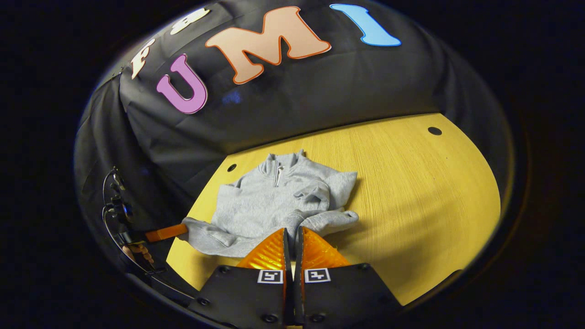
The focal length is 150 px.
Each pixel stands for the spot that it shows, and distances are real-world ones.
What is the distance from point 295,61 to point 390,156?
1.341 feet

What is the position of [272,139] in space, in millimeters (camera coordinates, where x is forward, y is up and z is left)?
(593, 135, 87)

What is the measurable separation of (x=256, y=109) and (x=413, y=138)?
21.26 inches

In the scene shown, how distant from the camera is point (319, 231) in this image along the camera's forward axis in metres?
0.151

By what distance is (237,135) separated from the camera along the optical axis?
1.826 feet

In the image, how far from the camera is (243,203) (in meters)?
0.359

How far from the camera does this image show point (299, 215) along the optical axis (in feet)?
0.521

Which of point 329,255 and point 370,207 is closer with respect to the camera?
point 329,255

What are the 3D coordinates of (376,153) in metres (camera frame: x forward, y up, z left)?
(0.375, 0.049, -0.242)

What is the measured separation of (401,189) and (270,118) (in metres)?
0.474

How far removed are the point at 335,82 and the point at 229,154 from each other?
57.7 cm

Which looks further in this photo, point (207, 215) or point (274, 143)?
point (274, 143)

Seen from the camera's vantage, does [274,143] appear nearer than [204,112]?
No

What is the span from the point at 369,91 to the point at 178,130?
763mm

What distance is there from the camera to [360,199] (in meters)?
0.296

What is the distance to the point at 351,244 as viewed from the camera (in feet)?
0.753

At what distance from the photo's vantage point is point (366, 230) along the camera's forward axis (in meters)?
0.238

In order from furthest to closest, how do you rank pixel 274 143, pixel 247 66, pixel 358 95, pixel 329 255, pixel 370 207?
pixel 274 143 > pixel 358 95 > pixel 247 66 > pixel 370 207 > pixel 329 255

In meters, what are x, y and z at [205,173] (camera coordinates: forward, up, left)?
(0.695, -0.032, 0.474)

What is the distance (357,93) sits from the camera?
0.370 m

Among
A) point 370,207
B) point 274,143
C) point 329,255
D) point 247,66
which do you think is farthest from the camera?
point 274,143

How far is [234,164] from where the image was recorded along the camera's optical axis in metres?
0.646

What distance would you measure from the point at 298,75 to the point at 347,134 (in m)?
0.286
